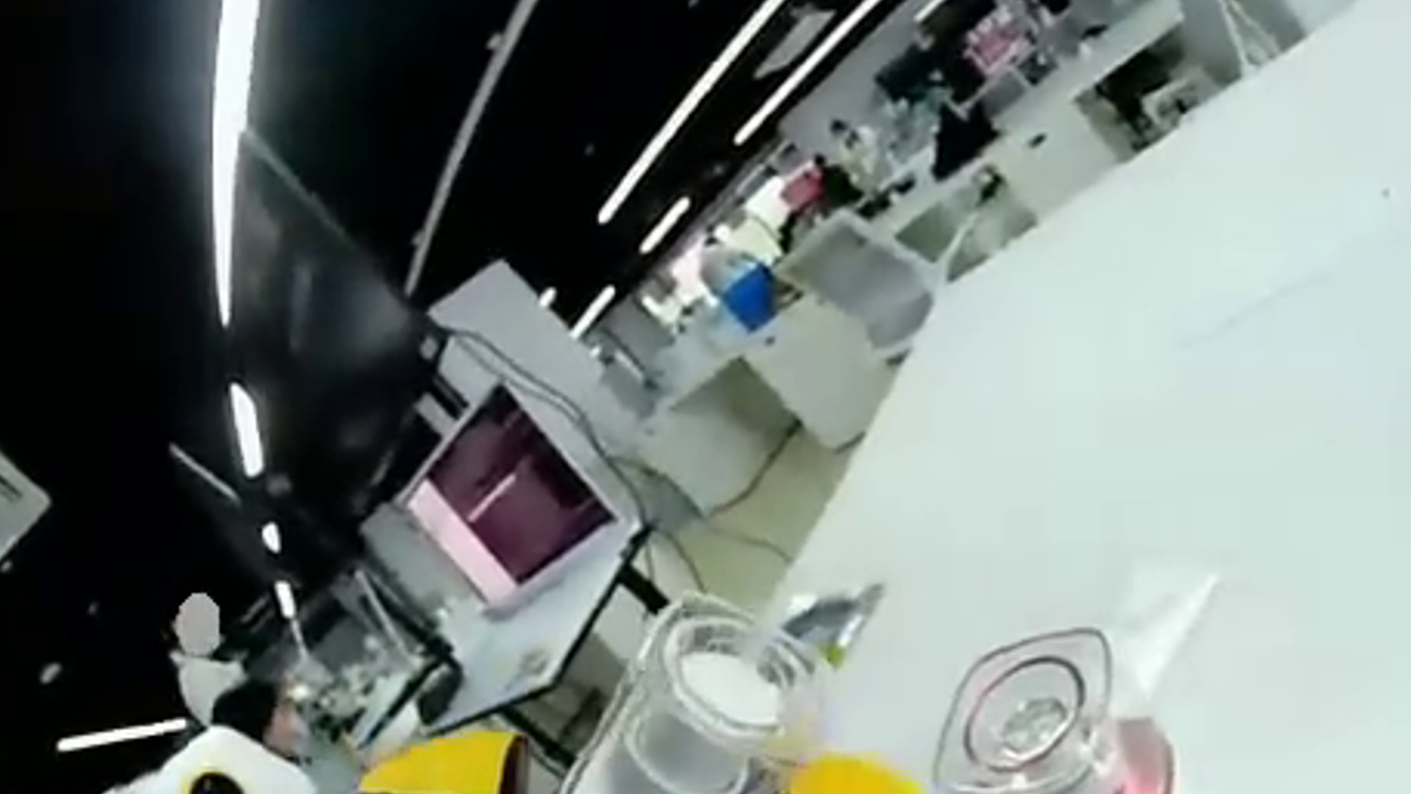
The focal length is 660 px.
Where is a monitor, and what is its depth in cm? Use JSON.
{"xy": [501, 502], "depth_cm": 85.6}
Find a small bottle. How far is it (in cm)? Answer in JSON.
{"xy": [686, 773], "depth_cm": 9.2}
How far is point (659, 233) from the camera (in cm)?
530.0
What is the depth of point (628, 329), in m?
5.261
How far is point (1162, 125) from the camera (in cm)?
147.4
